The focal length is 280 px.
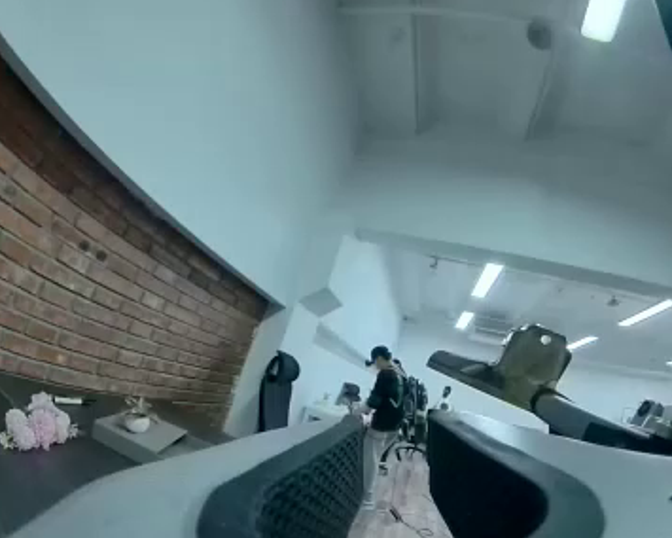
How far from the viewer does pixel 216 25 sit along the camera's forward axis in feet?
2.84

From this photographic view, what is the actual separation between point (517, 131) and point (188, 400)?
118.28 inches

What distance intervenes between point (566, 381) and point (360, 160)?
5.80 meters

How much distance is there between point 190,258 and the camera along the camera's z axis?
1.24m

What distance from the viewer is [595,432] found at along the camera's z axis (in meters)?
0.15

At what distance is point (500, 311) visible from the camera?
15.842 ft

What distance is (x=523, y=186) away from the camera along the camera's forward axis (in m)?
1.88

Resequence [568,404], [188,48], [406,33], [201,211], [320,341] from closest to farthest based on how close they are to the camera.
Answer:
[568,404], [188,48], [201,211], [406,33], [320,341]

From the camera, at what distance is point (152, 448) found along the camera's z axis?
594 mm

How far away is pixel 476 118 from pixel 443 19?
0.91 meters

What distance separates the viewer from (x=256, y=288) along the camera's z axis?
1582mm

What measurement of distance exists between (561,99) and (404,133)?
54.52 inches

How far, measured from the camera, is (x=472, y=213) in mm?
1897

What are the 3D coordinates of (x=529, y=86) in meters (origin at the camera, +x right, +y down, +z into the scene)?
(1.384, -1.388, 1.617)

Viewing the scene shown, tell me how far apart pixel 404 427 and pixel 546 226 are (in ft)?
7.12

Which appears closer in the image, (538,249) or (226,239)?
(226,239)

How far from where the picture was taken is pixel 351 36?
5.597 ft

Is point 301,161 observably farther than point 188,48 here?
Yes

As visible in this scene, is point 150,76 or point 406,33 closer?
point 150,76

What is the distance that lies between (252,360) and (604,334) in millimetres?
5805

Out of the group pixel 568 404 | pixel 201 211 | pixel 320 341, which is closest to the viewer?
pixel 568 404

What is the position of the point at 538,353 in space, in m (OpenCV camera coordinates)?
(0.174, 0.075, 0.206)

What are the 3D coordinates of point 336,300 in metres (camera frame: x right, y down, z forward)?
(-0.002, 0.223, 2.036)
